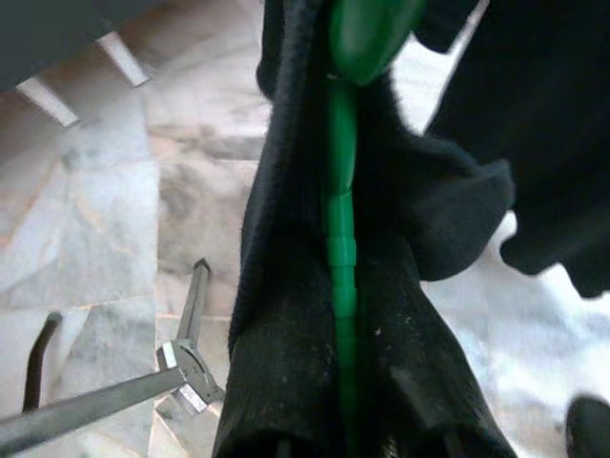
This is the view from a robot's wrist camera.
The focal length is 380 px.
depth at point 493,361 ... 62.5 centimetres.
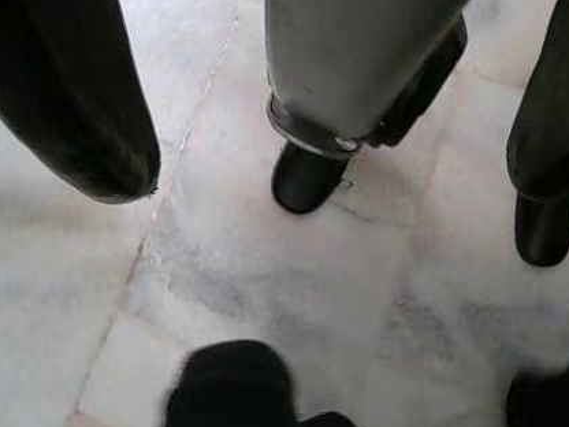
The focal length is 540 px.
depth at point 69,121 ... 7.4 centimetres.
